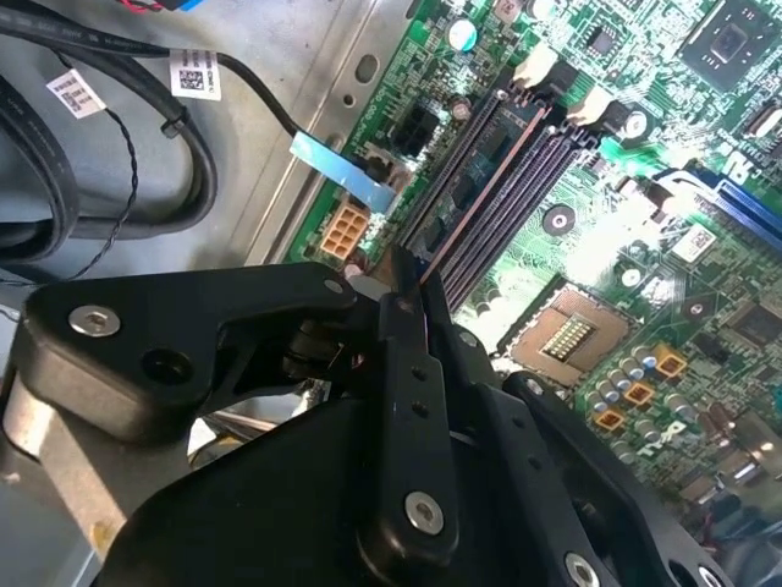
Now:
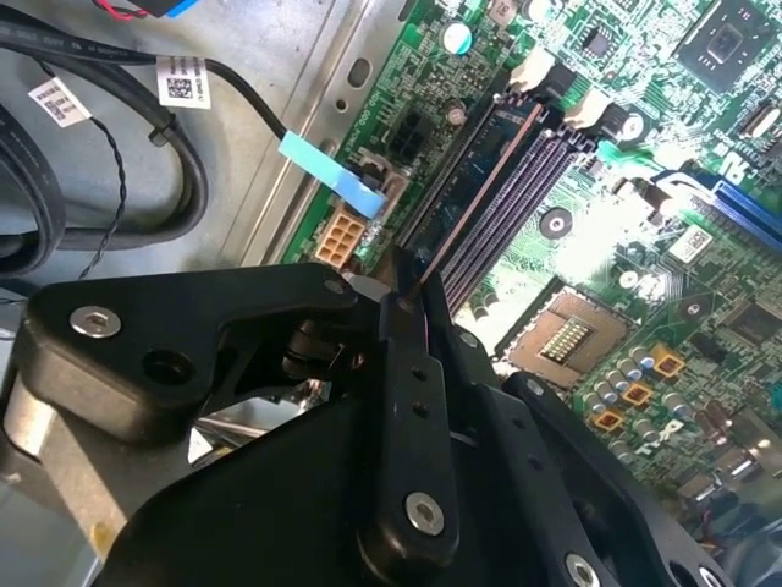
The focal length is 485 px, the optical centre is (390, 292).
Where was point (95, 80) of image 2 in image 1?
[111, 71]
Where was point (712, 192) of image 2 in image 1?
[715, 191]
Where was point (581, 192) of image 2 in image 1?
[583, 189]
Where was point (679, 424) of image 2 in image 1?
[682, 426]
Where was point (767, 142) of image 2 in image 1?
[771, 142]
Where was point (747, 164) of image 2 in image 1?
[751, 164]
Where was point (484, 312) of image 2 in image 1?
[486, 307]
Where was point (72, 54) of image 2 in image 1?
[89, 46]
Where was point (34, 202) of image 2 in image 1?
[50, 190]
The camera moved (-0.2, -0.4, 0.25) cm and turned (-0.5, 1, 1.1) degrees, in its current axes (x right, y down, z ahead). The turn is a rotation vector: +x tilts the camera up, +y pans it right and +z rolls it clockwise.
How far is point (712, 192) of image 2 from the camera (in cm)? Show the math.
In image 1: (715, 191)
Lens distortion: small
With the camera's turn undone = (715, 191) rotated by (0.5, -1, -1.1) degrees = (701, 182)
Shift in x = 701 - 712 = -11 px
Pixels from centre = 701 - 390 = 311 px
Depth = (focal length · move right - pixels from centre · move ahead) / shift = (485 · (-0.2) - 311 · 0.25) / (-11) = (-97 - 77.75) / (-11) = -174.75 / (-11) = 15.9 cm
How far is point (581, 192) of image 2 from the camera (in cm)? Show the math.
In image 1: (583, 189)
Lens distortion: small
With the camera's turn undone = (583, 189) rotated by (0.5, -1, -1.1) degrees = (572, 182)
Shift in y = 182 - 192 = -10 px
Pixels from centre = 182 - 292 = -110 px
Depth = (focal length · move down - pixels from centre · move ahead) / shift = (485 · (-0.4) - (-110) · 0.25) / (-10) = (-194 - (-27.5)) / (-10) = -166.5 / (-10) = 16.6 cm
